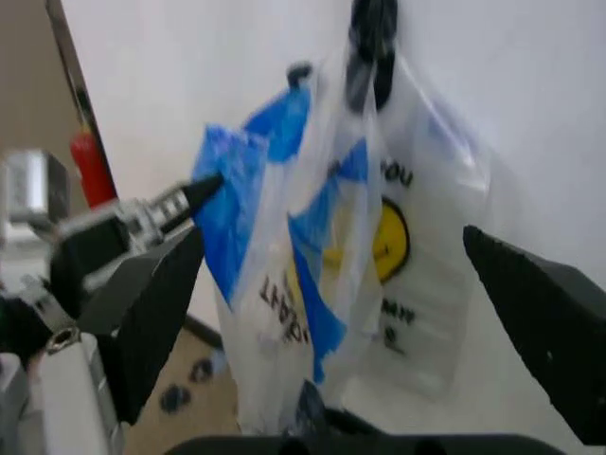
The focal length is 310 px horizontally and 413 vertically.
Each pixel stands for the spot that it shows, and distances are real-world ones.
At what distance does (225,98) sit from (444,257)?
1.312 ft

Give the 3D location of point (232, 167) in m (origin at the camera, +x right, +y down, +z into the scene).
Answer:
(-0.065, -0.044, 0.300)

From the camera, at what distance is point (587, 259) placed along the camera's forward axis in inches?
12.50

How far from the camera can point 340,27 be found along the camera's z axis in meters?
0.389

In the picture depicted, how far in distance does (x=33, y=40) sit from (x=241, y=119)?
197.0 cm

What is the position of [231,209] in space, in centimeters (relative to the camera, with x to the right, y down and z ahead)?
(-6.6, -1.3, 30.0)

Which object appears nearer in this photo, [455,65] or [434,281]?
[455,65]

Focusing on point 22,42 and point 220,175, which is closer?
point 220,175

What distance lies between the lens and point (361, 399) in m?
0.570

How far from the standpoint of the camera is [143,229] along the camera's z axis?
0.794 ft

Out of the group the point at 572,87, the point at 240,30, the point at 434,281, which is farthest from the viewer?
the point at 240,30

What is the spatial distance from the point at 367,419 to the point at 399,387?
0.371ft

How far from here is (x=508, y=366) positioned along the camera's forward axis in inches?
15.81

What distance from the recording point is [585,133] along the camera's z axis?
0.288 m

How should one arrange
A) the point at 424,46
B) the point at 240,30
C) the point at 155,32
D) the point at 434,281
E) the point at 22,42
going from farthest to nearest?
the point at 22,42 → the point at 155,32 → the point at 240,30 → the point at 434,281 → the point at 424,46

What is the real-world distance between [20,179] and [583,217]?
1.627 feet

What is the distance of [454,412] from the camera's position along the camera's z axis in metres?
0.469

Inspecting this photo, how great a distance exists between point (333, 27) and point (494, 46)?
184 mm

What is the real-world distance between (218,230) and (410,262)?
0.261 m

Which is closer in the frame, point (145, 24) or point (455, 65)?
point (455, 65)

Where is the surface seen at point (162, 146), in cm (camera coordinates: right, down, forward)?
(-31.2, -13.9, 70.1)

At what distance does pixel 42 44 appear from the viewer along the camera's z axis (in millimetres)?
1775

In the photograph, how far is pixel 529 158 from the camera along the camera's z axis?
1.045ft
